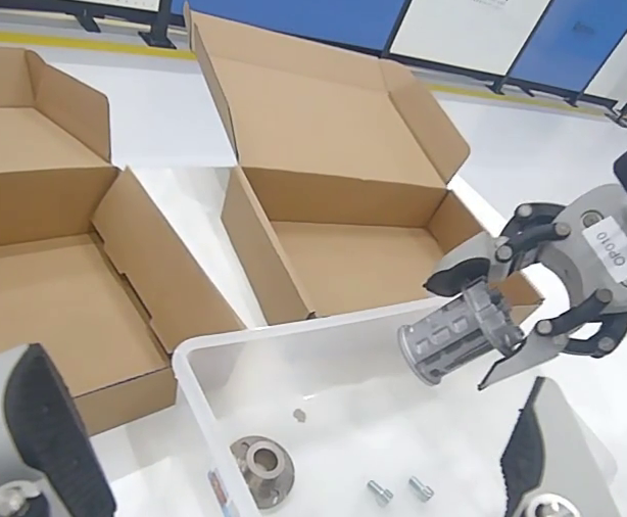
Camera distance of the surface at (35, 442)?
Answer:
Roughly 8.2 centimeters from the viewpoint.
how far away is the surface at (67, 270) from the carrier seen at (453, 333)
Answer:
Somewhere around 33.3 centimeters.
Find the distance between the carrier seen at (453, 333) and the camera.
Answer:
I'd say 30.9 centimeters.
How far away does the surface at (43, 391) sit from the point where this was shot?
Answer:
The depth is 9.0 centimeters.
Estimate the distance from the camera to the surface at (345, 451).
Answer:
Somewhere near 40.2 centimeters.
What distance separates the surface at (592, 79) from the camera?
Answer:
Its depth is about 404.1 centimeters.
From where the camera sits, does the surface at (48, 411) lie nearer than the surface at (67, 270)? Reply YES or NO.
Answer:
YES
